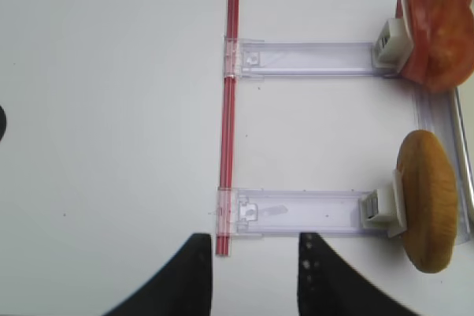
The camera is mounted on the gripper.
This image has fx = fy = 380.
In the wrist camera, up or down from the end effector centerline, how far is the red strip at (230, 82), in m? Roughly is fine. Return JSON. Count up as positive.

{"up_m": 0.02}

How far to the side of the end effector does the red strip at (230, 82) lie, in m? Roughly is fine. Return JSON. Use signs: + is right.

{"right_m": -0.02}

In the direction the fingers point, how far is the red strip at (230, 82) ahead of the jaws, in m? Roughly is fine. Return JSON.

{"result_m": 0.25}

